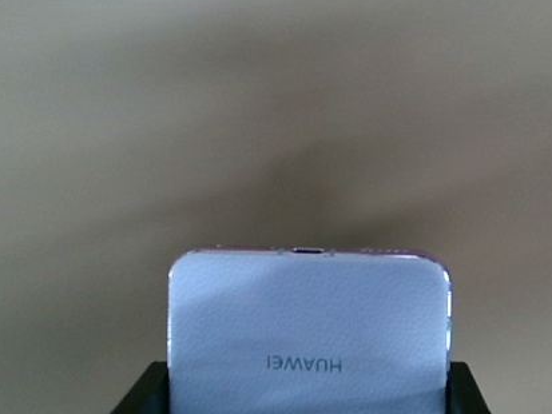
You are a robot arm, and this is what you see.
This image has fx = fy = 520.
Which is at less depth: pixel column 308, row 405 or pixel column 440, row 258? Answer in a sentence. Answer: In the depth comparison of pixel column 308, row 405 and pixel column 440, row 258, the closer one is pixel column 308, row 405.
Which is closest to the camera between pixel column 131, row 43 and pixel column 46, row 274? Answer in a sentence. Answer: Of pixel column 131, row 43 and pixel column 46, row 274, the one in front from the camera's view is pixel column 131, row 43.
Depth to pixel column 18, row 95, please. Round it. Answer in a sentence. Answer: The z-distance from the camera to pixel column 18, row 95 is 0.24 metres.
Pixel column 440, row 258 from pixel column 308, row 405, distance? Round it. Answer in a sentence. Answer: As the crow flies, pixel column 440, row 258 to pixel column 308, row 405 is 0.18 metres.
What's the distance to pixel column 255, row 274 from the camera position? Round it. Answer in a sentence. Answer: The camera sees pixel column 255, row 274 at a depth of 0.14 metres.
